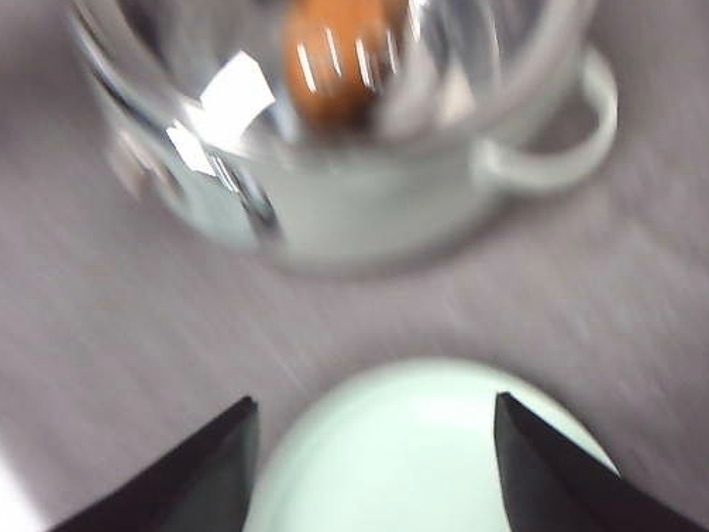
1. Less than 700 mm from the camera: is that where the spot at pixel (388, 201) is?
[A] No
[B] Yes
B
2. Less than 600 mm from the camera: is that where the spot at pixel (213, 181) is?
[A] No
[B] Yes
B
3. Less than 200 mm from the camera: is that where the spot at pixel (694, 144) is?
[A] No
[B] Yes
A
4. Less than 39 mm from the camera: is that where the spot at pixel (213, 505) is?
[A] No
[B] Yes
A
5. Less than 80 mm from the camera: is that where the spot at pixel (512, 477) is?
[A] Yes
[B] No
B
